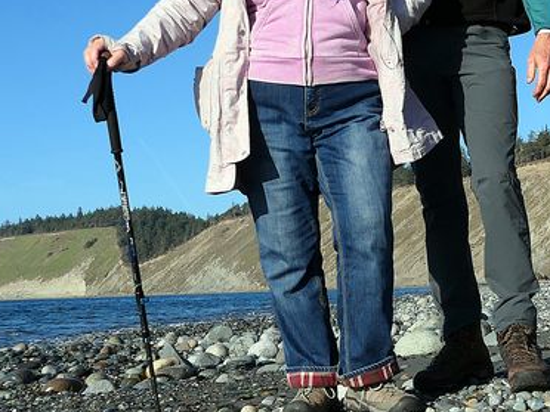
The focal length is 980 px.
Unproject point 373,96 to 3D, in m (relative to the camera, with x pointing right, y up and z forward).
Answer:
(0.51, 0.56, 4.92)

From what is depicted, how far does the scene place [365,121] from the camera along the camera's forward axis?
4.89 meters

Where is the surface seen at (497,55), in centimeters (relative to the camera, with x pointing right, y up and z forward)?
(120, 81, 510)

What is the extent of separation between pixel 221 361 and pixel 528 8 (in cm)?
613

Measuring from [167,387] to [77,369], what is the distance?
2728 millimetres

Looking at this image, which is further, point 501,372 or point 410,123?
point 501,372

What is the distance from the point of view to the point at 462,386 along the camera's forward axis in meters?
5.52

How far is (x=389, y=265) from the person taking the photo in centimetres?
490

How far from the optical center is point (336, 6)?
4.78 meters

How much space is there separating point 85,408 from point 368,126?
3.84 m

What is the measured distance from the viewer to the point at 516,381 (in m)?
4.97

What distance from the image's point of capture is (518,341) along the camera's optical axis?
16.8 ft

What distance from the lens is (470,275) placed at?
5.44 metres

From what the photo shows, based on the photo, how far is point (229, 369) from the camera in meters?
9.45

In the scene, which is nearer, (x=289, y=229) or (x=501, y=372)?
(x=289, y=229)

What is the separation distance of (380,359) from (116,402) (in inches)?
131

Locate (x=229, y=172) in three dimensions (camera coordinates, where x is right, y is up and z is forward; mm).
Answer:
(-210, 173, 4846)

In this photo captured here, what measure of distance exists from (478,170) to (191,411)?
2.54 meters

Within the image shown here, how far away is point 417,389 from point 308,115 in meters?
1.72

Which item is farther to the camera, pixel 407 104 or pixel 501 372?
pixel 501 372

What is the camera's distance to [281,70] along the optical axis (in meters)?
4.80
